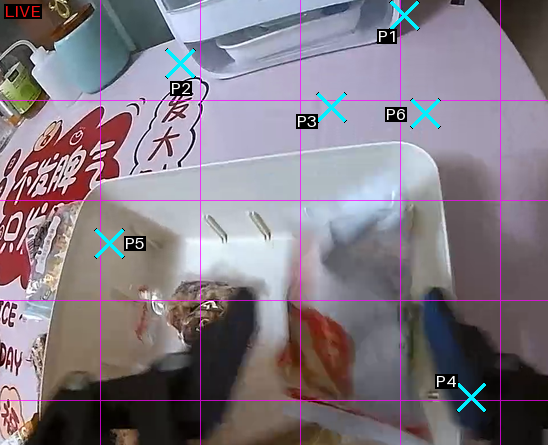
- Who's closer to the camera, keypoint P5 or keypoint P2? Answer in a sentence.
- From the camera's viewpoint, the closer of keypoint P5 and keypoint P2 is keypoint P5.
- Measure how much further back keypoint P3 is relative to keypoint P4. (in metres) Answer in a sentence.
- Compared with keypoint P4, keypoint P3 is farther from the lens by 0.259 meters.
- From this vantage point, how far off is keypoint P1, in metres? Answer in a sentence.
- Looking through the camera, keypoint P1 is about 0.365 meters away.
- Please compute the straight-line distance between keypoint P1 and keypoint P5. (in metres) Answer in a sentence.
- The 3D distance between keypoint P1 and keypoint P5 comes to 0.421 meters.
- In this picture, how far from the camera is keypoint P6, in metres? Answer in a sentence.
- Looking through the camera, keypoint P6 is about 0.282 meters away.
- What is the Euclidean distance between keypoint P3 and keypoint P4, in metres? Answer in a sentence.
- The distance of keypoint P3 from keypoint P4 is about 0.301 meters.
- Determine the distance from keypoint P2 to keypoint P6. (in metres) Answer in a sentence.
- In the real scene, keypoint P2 and keypoint P6 are separated by 0.363 meters, point to point.
